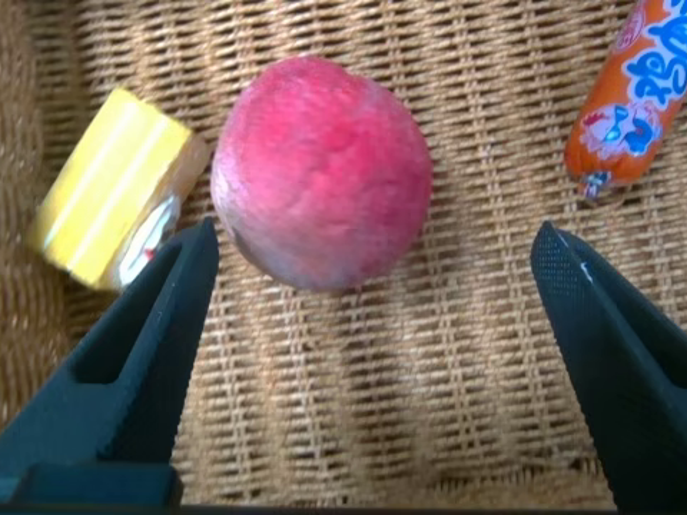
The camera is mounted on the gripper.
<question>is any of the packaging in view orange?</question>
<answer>yes, some is orange</answer>
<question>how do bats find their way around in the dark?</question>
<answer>many bats use echolocation, making sounds and listening for the echoes.</answer>
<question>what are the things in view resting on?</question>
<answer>they're resting on a woven wicker surface.</answer>
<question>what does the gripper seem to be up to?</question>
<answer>it seems to be reaching in to pick up the round pink-red item.</answer>
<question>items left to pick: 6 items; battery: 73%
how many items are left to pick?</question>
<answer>6 items</answer>
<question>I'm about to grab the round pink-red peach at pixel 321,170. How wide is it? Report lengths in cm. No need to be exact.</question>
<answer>around 6 cm</answer>
